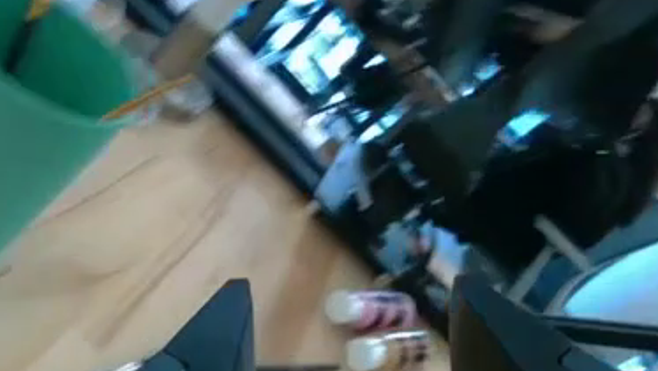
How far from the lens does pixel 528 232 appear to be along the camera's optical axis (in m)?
2.153

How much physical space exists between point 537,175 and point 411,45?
76.41 inches

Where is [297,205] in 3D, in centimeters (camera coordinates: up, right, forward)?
(-2.1, -3.3, 57.9)

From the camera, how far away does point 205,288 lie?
0.394 m

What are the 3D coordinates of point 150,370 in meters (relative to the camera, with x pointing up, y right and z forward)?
(-0.023, -0.023, 0.070)

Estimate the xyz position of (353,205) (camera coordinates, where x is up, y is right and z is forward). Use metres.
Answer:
(-0.022, 0.026, 0.616)

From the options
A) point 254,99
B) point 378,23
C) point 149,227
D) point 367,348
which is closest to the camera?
point 378,23

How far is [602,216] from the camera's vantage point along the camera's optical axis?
81.36 inches

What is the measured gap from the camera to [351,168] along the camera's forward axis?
0.669 meters

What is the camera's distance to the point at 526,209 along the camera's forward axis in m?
2.133

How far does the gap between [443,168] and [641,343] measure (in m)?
0.272

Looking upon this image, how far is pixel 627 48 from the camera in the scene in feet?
0.719

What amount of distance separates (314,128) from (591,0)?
511 mm

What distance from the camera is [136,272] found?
1.166 ft

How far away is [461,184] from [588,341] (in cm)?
21.9

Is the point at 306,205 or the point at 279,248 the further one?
the point at 306,205

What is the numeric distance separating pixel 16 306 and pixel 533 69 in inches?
10.26

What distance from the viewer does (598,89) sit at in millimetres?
226

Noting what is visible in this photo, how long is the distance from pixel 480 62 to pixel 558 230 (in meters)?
2.036

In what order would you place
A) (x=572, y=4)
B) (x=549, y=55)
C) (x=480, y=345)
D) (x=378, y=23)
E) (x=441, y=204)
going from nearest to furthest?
1. (x=480, y=345)
2. (x=549, y=55)
3. (x=572, y=4)
4. (x=378, y=23)
5. (x=441, y=204)

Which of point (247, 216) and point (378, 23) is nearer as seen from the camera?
point (378, 23)

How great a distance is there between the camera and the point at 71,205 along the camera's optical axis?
35.2 centimetres

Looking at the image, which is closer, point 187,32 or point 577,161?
point 187,32
